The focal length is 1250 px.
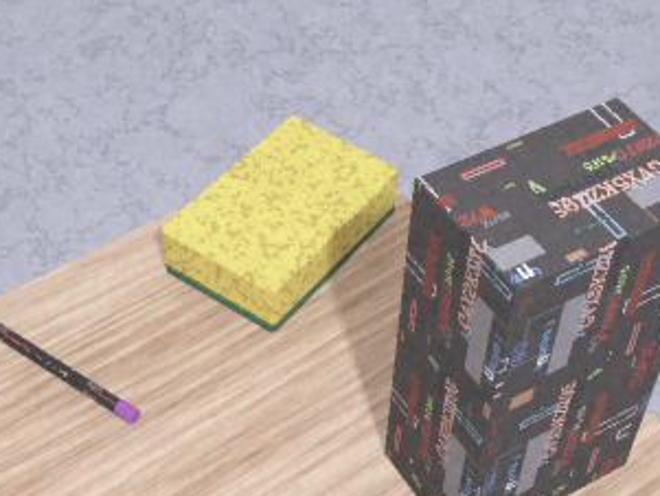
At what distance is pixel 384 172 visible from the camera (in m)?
0.676

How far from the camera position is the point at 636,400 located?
1.786ft

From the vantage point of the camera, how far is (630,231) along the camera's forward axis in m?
0.445

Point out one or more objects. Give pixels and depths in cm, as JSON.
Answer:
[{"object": "box", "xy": [540, 314], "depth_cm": 44.5}, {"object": "pencil", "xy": [58, 369], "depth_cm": 61.0}, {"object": "sponge", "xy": [279, 222], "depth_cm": 64.7}]

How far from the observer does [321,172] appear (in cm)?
67.4

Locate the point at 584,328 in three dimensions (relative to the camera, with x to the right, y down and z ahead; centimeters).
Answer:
(9.7, 3.0, 47.0)

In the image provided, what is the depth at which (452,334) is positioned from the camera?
479 mm

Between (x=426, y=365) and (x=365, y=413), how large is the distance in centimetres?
10.3

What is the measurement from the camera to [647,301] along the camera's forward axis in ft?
1.591

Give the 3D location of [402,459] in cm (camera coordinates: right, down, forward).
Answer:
(3.4, 9.8, 57.2)

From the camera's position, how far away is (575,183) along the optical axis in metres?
0.461

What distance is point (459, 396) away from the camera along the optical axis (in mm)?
494
